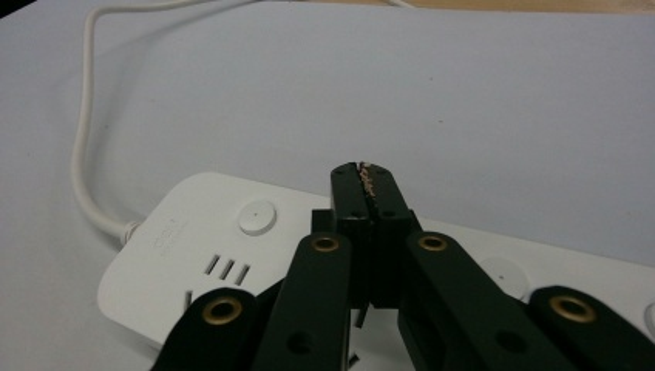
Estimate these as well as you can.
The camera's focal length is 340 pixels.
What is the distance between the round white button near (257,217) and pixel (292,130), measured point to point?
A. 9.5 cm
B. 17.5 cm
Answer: A.
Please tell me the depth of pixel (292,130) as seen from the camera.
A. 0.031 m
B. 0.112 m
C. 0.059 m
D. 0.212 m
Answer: D.
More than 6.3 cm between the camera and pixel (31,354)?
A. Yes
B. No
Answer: A.
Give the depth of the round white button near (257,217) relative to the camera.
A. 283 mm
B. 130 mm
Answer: B.
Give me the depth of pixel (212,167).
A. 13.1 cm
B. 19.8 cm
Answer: B.
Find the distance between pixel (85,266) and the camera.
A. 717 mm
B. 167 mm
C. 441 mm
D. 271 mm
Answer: B.
